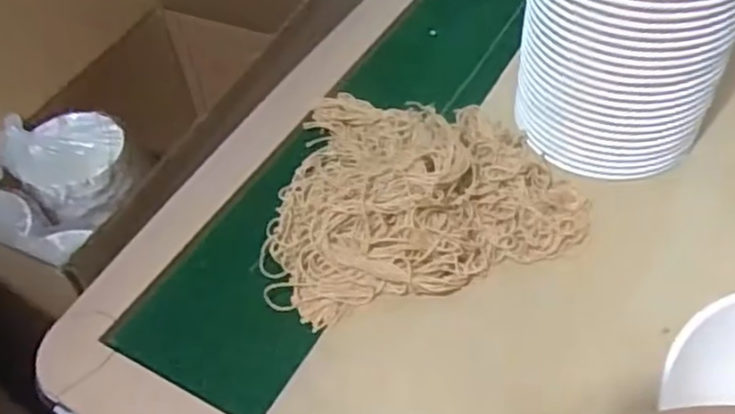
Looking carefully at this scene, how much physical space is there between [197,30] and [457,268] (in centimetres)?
107.4

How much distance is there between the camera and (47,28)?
1.467 m

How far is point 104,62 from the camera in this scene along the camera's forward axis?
3.984ft

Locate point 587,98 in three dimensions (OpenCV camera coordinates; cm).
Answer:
(18.2, -9.0, 56.7)

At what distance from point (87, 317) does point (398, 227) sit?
0.235 metres

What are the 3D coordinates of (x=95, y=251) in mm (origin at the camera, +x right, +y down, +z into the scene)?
(-255, 42, 668)

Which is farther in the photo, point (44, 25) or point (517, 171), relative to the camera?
point (44, 25)

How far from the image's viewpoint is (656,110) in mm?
552

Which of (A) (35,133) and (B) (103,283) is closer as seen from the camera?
(B) (103,283)

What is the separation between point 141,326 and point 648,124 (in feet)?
1.401

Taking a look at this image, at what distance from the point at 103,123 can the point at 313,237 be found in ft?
2.534

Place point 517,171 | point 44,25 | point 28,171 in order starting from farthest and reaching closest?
point 44,25 > point 28,171 > point 517,171

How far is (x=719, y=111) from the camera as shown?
2.105 ft

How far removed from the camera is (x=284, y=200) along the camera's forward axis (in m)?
0.587

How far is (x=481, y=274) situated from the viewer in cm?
52.8

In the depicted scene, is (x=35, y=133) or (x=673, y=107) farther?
(x=35, y=133)

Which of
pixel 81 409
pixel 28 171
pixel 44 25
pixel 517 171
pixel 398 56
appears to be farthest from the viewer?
pixel 44 25

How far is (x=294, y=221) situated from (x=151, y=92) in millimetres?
888

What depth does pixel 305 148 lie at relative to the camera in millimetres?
638

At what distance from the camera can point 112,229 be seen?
68.5cm

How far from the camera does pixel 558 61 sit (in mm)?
569

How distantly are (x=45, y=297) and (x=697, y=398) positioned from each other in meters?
0.698

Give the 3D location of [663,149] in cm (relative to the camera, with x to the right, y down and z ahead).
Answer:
(24.6, -4.8, 56.7)
